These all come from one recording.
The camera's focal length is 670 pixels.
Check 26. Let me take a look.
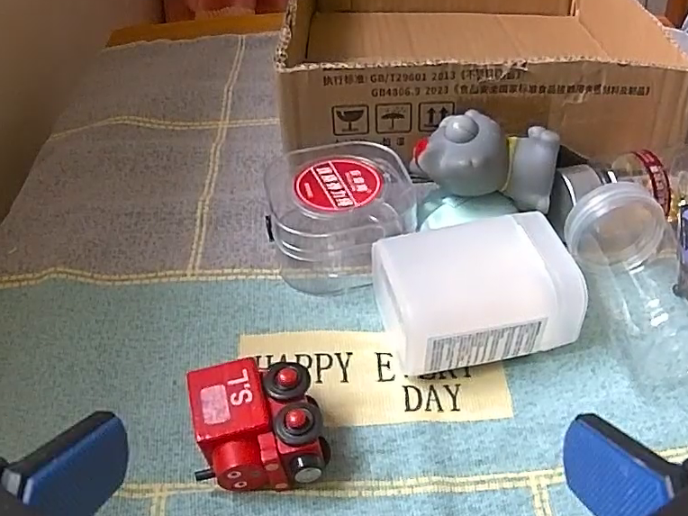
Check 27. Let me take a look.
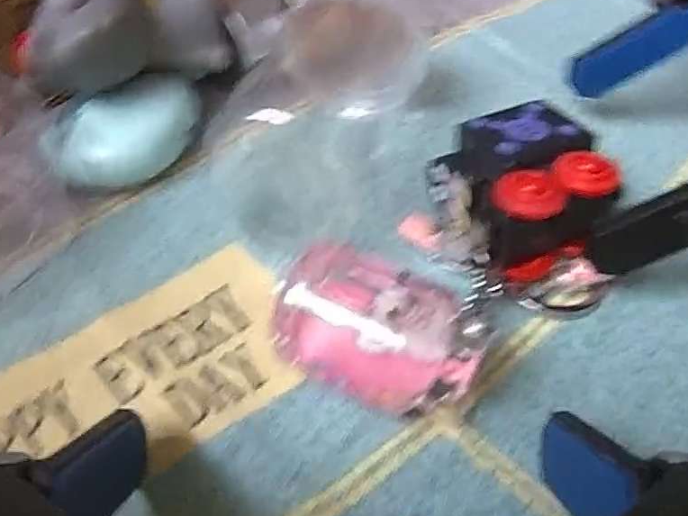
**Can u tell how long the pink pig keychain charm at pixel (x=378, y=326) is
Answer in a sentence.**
The estimate for the length of the pink pig keychain charm at pixel (x=378, y=326) is 5.1 centimetres.

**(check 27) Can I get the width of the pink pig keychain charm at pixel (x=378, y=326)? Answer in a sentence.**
The real-world width of the pink pig keychain charm at pixel (x=378, y=326) is close to 3.3 centimetres.

